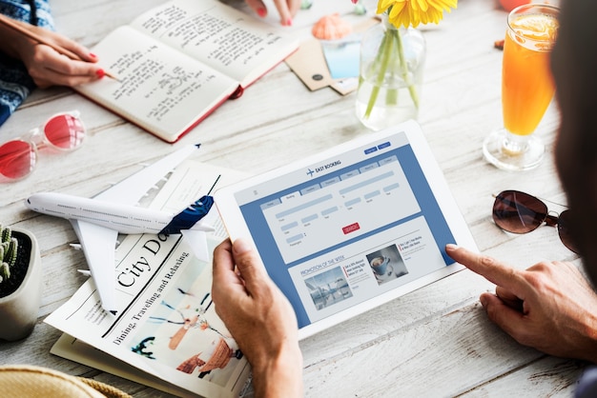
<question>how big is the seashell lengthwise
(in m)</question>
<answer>0.052 metres</answer>
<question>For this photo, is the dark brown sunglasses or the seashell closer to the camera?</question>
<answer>the dark brown sunglasses</answer>
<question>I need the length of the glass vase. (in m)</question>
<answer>0.115 metres</answer>
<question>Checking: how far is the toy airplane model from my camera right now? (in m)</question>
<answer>0.979 metres</answer>
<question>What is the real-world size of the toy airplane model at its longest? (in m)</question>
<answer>0.192 metres</answer>
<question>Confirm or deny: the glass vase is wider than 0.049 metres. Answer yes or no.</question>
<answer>yes</answer>
